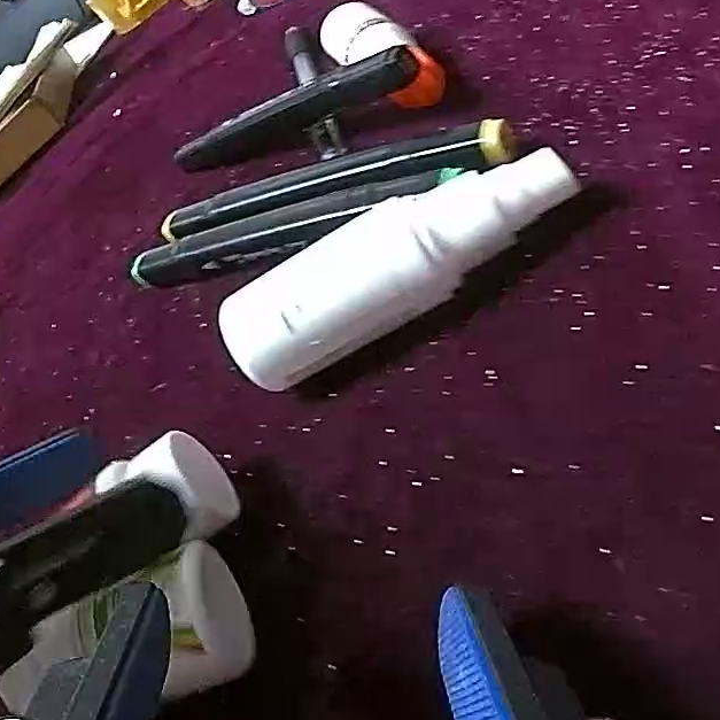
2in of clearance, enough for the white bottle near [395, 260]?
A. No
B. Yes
B

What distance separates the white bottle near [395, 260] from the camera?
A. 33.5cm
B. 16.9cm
B

